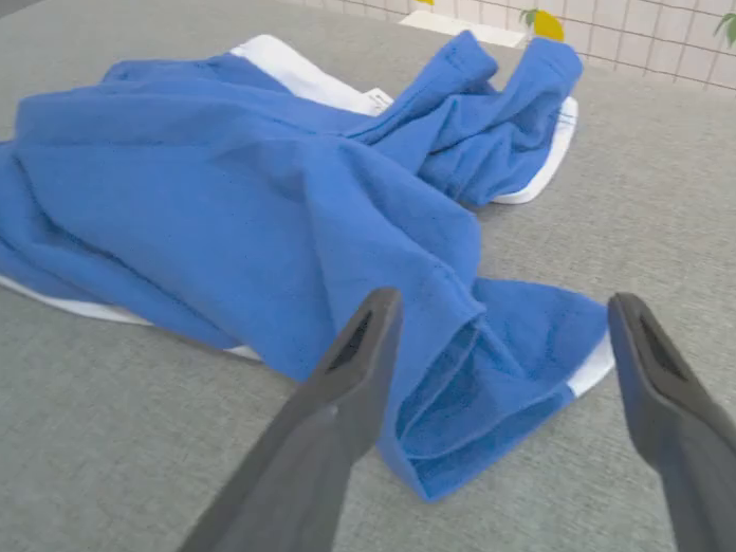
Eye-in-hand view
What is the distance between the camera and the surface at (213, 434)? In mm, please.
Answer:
Looking through the camera, the surface at (213, 434) is about 194 mm away.
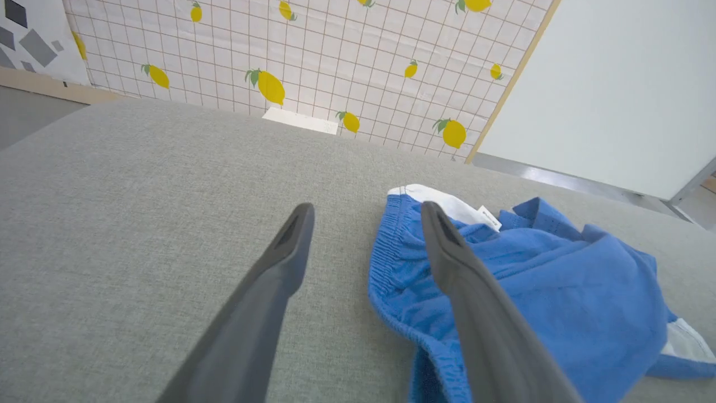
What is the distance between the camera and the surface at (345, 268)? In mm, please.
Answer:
Looking through the camera, the surface at (345, 268) is about 207 mm away.
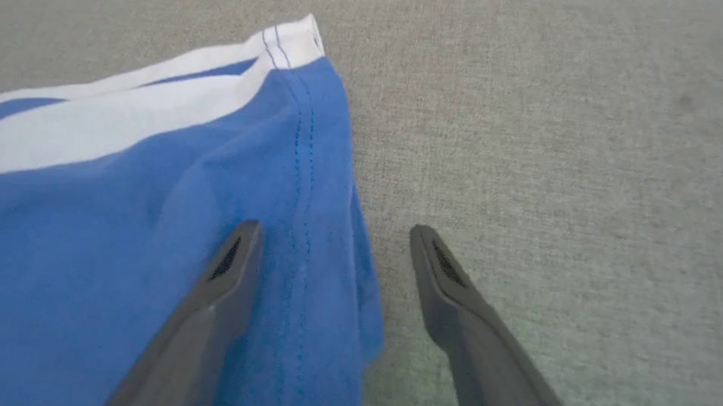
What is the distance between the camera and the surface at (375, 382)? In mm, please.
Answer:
Looking through the camera, the surface at (375, 382) is about 101 mm away.
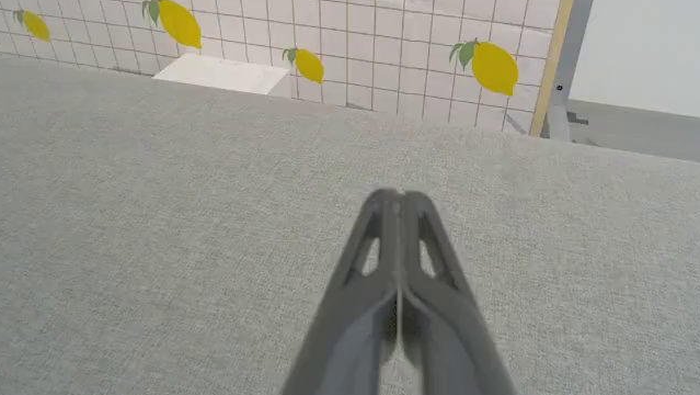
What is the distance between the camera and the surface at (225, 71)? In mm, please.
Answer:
Looking through the camera, the surface at (225, 71) is about 1008 mm away.
